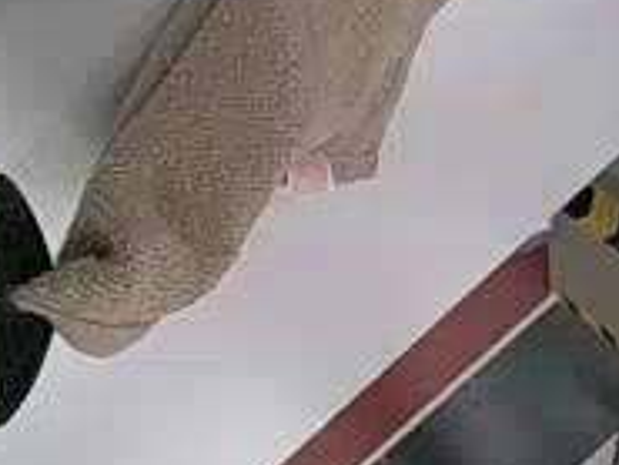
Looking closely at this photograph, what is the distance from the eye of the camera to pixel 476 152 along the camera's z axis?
0.455 metres

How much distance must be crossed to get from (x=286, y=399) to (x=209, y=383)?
0.279ft

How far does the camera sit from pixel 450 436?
345.3 cm

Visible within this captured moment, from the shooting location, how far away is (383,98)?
1.174 ft

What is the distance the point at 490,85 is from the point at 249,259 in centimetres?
17.0

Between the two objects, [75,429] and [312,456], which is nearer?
[75,429]

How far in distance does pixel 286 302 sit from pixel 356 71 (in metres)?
0.161

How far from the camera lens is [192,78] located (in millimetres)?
255

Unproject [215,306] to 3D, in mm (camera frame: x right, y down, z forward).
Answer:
(-50, 40, 386)

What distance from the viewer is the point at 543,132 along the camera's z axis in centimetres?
49.1

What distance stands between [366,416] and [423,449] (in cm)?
81.1

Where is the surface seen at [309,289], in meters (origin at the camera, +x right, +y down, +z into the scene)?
(0.000, 0.034, 0.430)

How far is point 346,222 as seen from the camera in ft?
1.359

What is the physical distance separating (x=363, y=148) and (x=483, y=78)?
94 millimetres

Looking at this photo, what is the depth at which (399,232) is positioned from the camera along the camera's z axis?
45.5 cm

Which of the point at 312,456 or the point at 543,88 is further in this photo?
the point at 312,456

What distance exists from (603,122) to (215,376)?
0.333 meters

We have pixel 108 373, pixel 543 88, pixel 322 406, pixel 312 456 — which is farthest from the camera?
pixel 312 456

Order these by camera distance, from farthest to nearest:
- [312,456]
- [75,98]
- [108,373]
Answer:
[312,456], [108,373], [75,98]

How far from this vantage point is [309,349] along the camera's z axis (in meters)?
0.473

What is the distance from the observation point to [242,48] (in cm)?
26.2

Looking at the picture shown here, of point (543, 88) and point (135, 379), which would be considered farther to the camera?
point (543, 88)

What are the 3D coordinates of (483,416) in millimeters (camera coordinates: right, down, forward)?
(875, 931, 3608)
